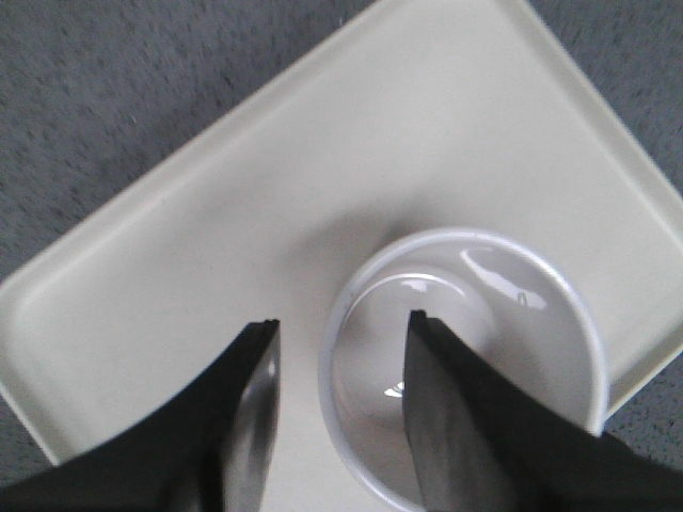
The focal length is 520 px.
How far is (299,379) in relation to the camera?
9.83 inches

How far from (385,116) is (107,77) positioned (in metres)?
0.14

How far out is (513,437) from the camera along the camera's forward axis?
7.1 centimetres

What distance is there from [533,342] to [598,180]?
10.2 cm

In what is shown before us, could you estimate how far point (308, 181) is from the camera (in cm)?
26.0

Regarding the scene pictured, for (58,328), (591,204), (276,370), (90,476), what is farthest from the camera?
(591,204)

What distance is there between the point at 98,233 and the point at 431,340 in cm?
19.4

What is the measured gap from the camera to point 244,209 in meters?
0.26

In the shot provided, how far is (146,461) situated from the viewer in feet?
0.21

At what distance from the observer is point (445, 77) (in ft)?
0.89

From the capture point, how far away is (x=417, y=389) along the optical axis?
11.2 centimetres

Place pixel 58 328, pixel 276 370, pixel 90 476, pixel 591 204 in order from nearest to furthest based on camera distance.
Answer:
1. pixel 90 476
2. pixel 276 370
3. pixel 58 328
4. pixel 591 204

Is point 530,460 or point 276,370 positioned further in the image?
point 276,370

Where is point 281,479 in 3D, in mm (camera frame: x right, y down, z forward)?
(-28, 114, 244)

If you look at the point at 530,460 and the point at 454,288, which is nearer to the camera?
the point at 530,460

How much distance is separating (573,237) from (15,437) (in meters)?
0.28

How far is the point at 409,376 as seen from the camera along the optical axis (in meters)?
0.12

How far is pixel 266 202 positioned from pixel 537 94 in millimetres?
149

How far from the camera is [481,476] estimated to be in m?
0.07

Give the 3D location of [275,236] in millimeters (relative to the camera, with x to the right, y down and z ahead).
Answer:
(-33, 2, 256)

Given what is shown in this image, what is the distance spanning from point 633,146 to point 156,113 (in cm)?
24.0

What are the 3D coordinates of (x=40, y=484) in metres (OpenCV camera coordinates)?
(-0.034, 0.029, 0.060)

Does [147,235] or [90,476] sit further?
[147,235]
